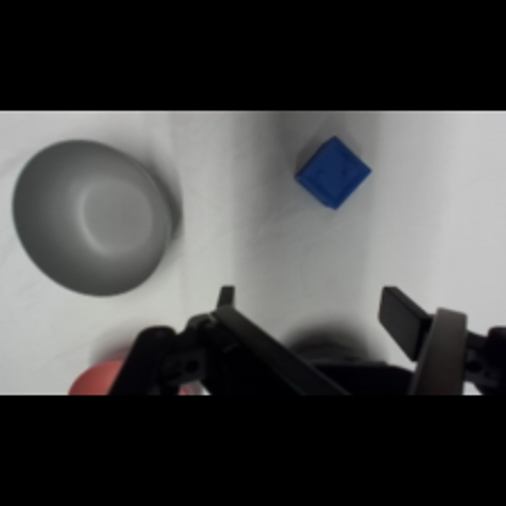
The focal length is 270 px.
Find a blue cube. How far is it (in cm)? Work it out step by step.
Position in the image: (333, 172)
Endpoints: (312, 155), (352, 191)
Size in pixels = sqrt((352 - 312)^2 + (191 - 155)^2) = 54 px
Physical size ≈ 5.9 cm
Distance from the camera = focal length * physical size / size in pixels = 270 * 5.9 / 54 = 29.5 cm
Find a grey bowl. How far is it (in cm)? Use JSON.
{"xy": [93, 217], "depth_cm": 35.7}
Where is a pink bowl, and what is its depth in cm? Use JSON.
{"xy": [102, 378], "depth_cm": 39.9}
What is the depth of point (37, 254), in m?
0.319
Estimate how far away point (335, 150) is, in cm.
28.7
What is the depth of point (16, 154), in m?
0.344
